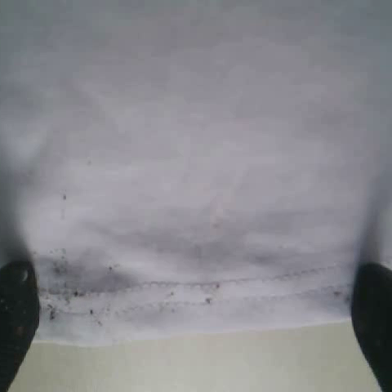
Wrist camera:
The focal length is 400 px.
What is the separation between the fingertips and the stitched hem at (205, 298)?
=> 0.6 centimeters
